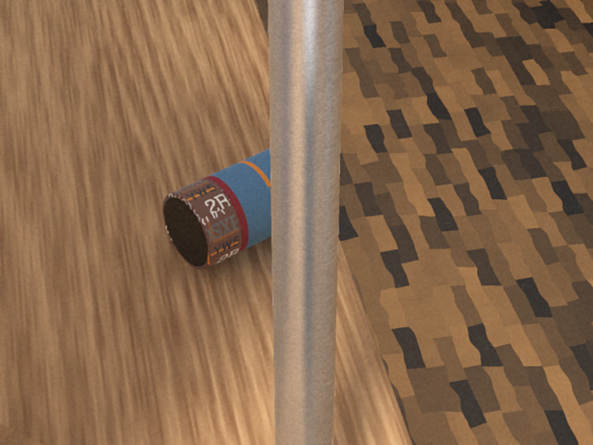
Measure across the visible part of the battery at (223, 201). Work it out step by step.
True span ≈ 2.5 cm
Edge pixels: (211, 174), (245, 248)
Apparent span = √((245 - 211)² + (248 - 174)²) = 81 px
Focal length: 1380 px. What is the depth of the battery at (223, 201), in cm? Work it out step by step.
Depth = focal length · true span / apparent span = 1380 · 2.5 / 81 = 42.6 cm
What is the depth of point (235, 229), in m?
0.425
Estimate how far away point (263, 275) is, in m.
0.433
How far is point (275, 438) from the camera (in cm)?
29.9
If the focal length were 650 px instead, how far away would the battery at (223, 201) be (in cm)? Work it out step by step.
Depth = focal length · true span / apparent span = 650 · 2.5 / 81 = 20.1 cm
